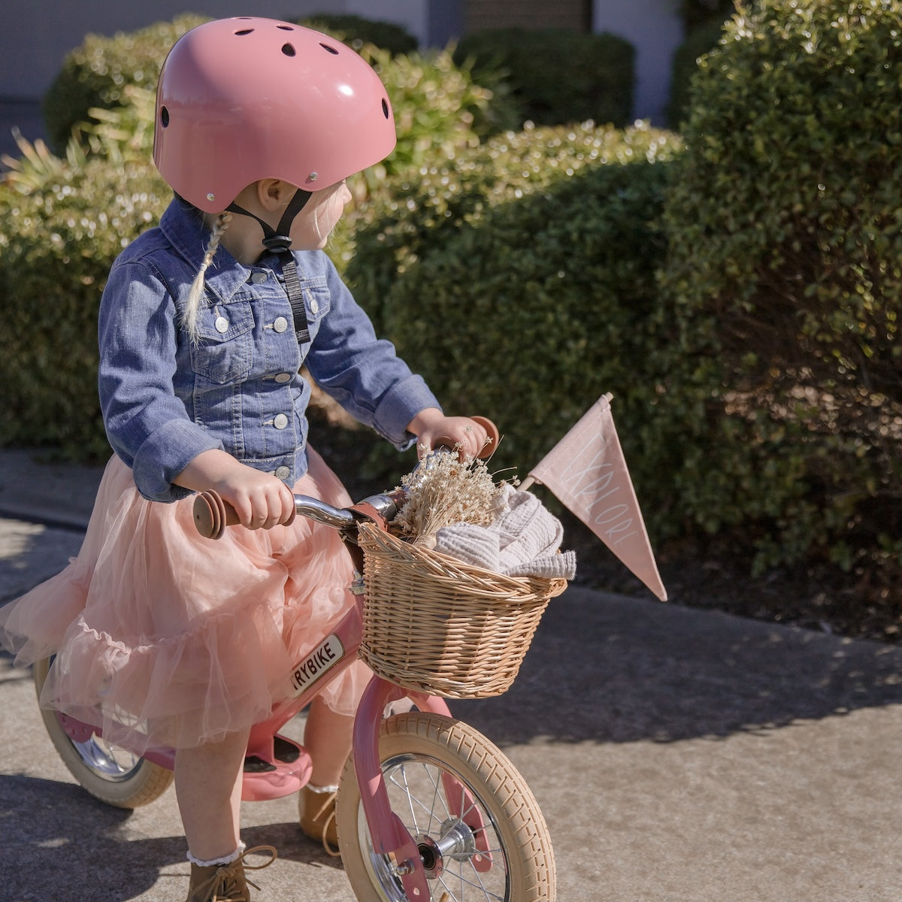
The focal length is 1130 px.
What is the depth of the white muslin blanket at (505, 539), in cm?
195.7
